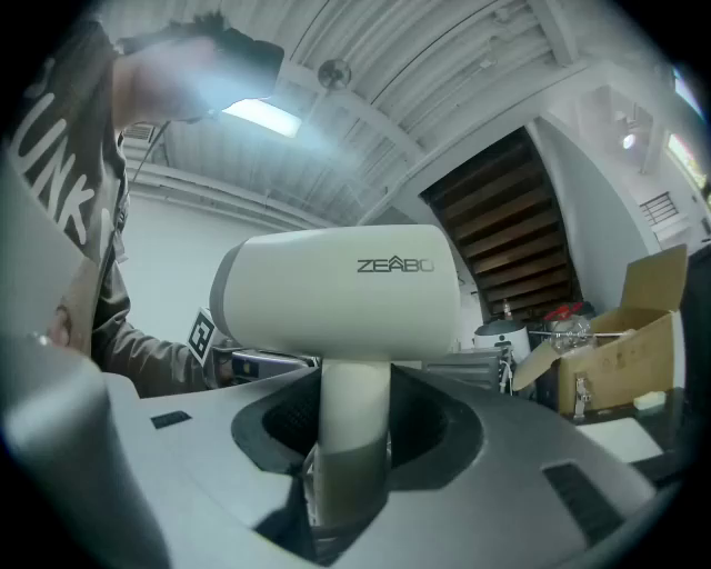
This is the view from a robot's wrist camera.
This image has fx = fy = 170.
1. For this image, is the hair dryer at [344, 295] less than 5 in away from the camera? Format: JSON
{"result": true}
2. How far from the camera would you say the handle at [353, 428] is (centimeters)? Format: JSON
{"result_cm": 7.2}
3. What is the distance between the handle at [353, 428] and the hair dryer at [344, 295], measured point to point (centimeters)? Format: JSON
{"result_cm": 7.2}
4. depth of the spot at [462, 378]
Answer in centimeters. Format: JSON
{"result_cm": 82.1}
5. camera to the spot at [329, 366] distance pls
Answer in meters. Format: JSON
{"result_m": 0.083}
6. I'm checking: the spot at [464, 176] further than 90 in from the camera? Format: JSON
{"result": false}
